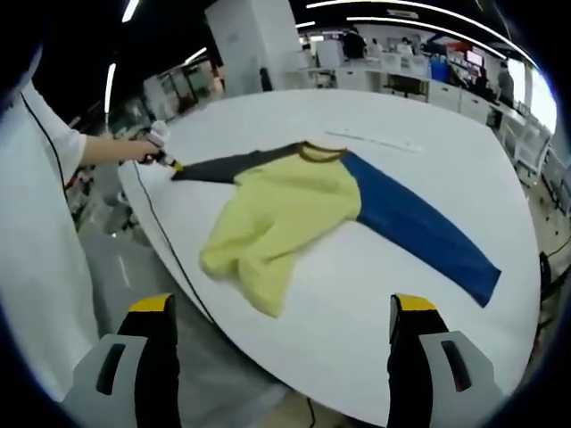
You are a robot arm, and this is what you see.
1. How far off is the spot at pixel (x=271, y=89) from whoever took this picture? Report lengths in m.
Looks like 2.375 m.
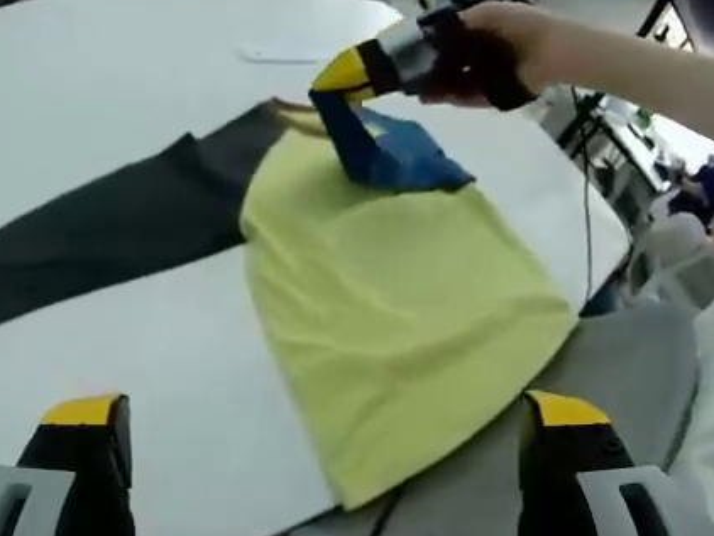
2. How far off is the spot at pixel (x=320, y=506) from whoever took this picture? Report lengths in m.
Looks like 0.206 m.
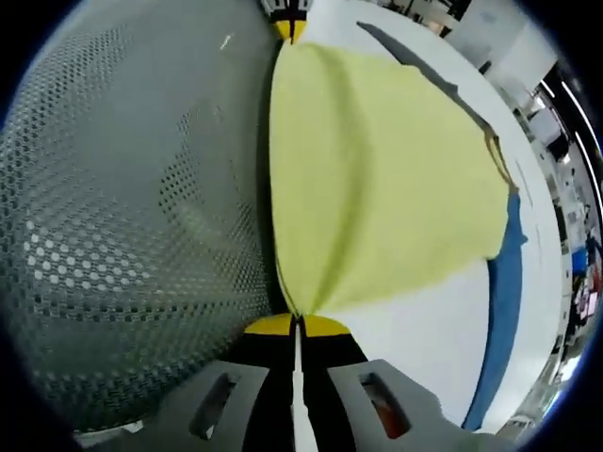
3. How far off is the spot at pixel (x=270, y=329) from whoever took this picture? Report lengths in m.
Looks like 0.088 m.
